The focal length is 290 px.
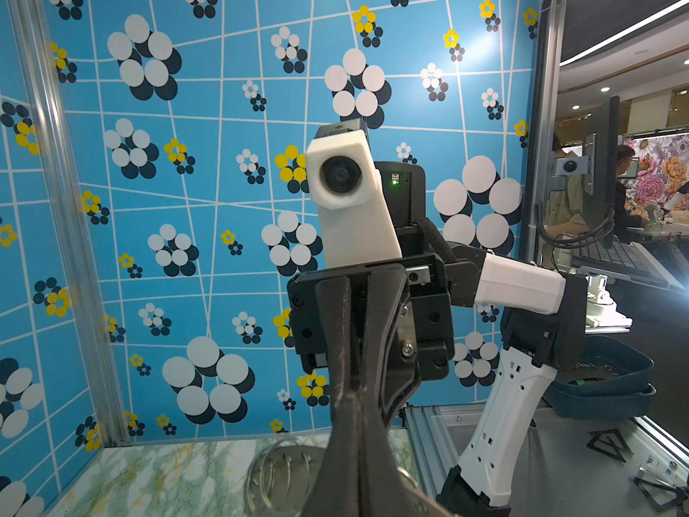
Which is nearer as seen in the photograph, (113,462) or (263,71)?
(263,71)

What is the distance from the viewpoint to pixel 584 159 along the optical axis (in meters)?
0.57

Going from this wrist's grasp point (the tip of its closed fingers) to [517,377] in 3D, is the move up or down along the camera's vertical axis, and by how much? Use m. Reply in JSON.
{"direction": "down", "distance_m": 0.114}

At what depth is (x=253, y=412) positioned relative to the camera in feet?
2.54

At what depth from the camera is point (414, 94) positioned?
589 mm

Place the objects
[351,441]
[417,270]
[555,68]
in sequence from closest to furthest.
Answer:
[351,441] < [417,270] < [555,68]

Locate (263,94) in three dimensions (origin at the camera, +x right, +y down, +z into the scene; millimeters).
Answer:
(-166, -317, 583)

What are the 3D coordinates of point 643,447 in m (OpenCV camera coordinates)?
(0.652, 0.386, 0.628)

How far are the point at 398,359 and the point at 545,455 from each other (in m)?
0.71

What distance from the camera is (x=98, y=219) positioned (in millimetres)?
642

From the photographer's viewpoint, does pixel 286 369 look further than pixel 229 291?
Yes

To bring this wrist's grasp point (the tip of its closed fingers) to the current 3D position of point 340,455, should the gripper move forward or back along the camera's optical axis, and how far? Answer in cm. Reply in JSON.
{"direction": "back", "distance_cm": 2.8}

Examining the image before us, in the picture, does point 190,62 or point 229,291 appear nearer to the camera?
point 190,62

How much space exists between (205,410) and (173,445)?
85 millimetres

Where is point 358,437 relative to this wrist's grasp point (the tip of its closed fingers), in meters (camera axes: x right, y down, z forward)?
(0.000, -0.003, -0.022)

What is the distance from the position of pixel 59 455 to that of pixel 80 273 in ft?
1.13

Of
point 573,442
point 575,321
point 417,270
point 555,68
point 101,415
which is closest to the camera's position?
point 417,270

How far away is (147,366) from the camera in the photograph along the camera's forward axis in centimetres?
73.4

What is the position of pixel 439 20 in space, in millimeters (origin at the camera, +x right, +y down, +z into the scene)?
(195, -456, 555)

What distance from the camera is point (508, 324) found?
435mm

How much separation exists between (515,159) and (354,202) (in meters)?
0.63

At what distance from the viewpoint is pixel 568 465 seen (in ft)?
1.98

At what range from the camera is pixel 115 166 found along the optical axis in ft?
2.02

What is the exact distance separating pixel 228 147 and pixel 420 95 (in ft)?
1.38

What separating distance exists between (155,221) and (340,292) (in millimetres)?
654

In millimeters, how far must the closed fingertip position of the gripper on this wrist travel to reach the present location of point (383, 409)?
17

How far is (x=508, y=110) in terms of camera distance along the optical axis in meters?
0.60
